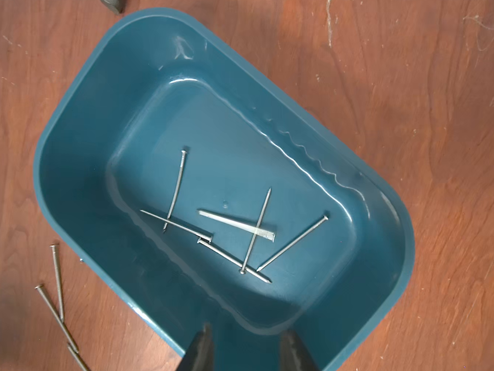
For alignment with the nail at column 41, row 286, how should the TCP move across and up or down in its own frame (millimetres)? Move 210 mm left and 91 mm down.
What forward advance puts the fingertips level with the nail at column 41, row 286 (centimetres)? Approx. 12.4 cm.
